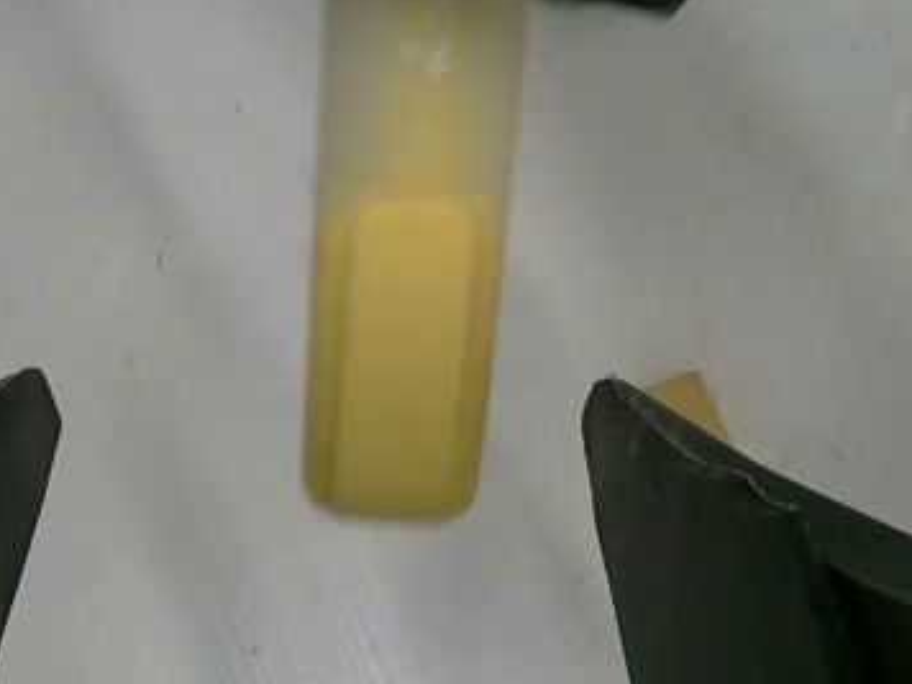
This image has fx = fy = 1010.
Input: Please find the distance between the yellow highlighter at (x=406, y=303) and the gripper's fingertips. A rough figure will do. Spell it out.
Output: four centimetres
